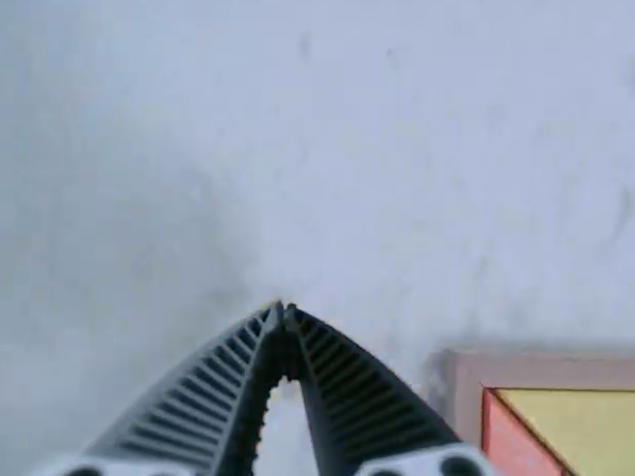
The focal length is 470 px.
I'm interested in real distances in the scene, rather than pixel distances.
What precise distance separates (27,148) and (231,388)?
10.9 cm

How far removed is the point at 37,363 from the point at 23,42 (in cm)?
10.3

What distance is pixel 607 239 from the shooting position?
0.157m

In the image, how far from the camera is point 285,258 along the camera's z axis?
15.2 centimetres

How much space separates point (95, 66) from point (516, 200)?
0.143 meters

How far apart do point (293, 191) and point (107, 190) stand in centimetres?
5.9

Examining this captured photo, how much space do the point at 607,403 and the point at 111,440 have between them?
6.04 inches

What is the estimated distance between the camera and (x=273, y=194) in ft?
0.498

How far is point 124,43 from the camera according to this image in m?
0.149

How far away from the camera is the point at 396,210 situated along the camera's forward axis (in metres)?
0.154

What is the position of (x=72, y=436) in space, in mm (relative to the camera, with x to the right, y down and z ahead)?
(-78, 63, 149)

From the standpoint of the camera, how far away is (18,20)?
0.148 m

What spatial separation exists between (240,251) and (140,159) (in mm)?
44

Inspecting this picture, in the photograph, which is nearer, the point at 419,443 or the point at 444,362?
the point at 419,443

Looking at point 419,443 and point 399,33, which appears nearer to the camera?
point 419,443

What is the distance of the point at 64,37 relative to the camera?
148mm

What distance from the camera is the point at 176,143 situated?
150mm

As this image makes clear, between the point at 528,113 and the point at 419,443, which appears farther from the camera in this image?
the point at 528,113

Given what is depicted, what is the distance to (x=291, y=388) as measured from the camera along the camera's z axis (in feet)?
0.497

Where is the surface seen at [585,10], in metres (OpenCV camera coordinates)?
(0.090, -0.076, 0.157)

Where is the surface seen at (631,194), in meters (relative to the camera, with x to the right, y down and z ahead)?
(0.105, -0.015, 0.158)
